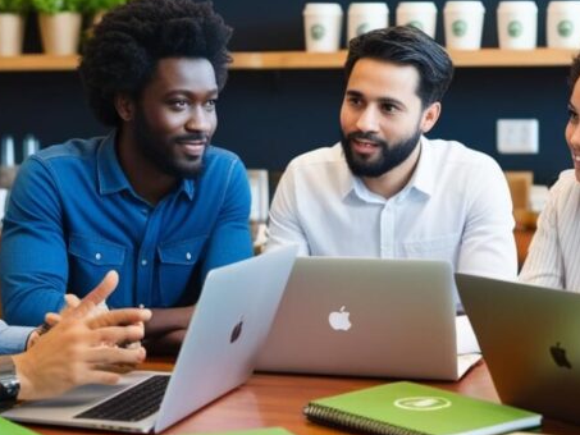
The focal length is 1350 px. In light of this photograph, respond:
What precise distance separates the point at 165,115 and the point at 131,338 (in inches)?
29.2

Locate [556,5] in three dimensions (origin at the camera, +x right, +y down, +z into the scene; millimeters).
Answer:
(734, -584, 3672)

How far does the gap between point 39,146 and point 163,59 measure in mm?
1971

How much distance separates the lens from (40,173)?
2.40 metres

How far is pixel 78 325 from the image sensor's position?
1.70 m

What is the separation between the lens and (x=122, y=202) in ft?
7.93

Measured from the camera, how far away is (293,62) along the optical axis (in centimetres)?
385

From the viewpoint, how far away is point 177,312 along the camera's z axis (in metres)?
2.15

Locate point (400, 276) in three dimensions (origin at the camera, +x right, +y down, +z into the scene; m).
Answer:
(0.15, 0.08, 1.84)

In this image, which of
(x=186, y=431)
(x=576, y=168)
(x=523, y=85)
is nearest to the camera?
(x=186, y=431)

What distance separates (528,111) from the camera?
4.02m

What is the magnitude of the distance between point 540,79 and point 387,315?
2.30 metres

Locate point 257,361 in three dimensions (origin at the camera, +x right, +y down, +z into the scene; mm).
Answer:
(-46, 208, 1958)

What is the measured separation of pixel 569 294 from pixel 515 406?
267mm

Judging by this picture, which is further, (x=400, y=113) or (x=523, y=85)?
(x=523, y=85)

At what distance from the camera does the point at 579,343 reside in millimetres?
1518

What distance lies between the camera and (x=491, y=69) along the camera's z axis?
4.04m

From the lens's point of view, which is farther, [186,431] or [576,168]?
[576,168]

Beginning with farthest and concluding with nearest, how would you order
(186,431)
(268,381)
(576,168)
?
(576,168) → (268,381) → (186,431)

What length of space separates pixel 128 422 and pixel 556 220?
1113mm

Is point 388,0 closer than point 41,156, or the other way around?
point 41,156

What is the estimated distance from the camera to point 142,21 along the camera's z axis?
95.6 inches

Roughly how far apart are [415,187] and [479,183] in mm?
122
